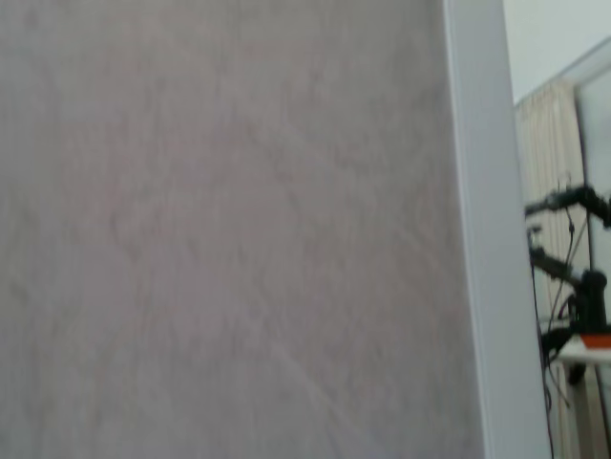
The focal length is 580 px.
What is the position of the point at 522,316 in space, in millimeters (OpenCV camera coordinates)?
(193, 78, 532)

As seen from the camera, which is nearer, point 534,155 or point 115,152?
point 115,152

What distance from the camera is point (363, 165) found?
1.802ft

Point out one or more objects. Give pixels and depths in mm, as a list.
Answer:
- pale upright strip (477, 230): 544 mm
- beige pleated curtain (544, 143): 4224 mm

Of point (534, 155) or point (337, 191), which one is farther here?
point (534, 155)

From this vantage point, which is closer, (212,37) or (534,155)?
(212,37)

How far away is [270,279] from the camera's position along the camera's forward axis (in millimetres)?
517

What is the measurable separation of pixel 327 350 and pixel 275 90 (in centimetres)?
24.6

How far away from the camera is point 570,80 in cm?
408.9

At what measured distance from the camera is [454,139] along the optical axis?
571mm

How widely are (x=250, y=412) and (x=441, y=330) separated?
18.8 cm

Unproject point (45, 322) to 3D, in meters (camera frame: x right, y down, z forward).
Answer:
(-0.221, 0.076, 0.485)

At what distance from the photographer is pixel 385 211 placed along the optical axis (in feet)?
1.789

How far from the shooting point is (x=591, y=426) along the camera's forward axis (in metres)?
3.322

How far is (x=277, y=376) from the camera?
506 millimetres

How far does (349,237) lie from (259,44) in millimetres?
203

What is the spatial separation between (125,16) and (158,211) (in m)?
0.185

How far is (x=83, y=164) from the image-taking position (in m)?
0.508
